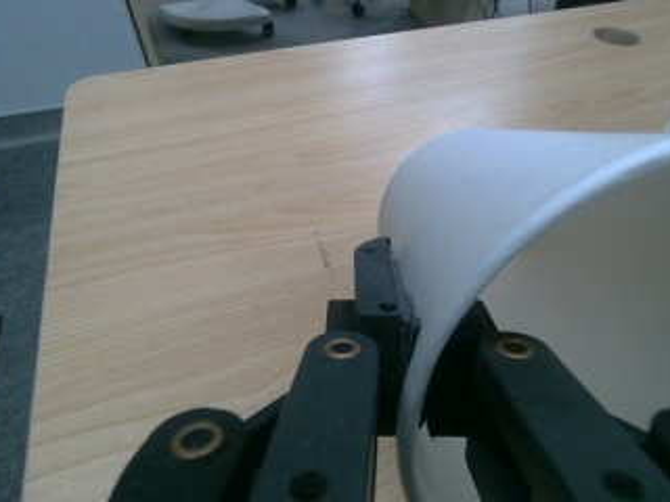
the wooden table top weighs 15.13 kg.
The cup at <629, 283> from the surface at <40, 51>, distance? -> 60.5 inches
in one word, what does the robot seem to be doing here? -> grasping
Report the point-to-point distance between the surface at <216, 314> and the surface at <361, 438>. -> 7.6 inches
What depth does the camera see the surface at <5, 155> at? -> 51.0 inches
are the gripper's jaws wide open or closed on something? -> closed on the white rim
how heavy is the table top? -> the table top weighs 15.13 kg.
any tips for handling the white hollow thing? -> grip the rim gently, don't squeeze hard
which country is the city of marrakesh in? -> marrakesh is in morocco.
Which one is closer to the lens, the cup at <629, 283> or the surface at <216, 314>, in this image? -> the cup at <629, 283>
